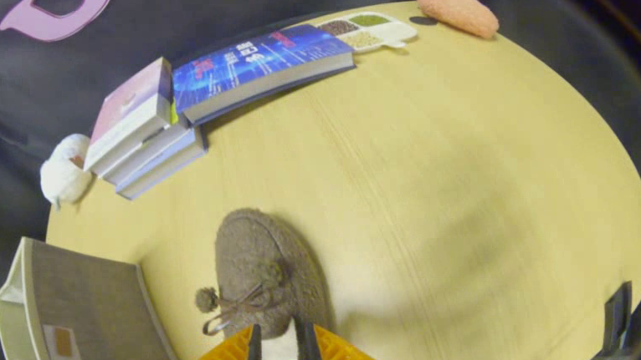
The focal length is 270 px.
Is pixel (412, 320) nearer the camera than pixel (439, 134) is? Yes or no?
Yes
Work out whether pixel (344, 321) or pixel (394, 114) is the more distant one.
I'd go with pixel (394, 114).
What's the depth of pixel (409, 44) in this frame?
Estimated at 0.424 metres.
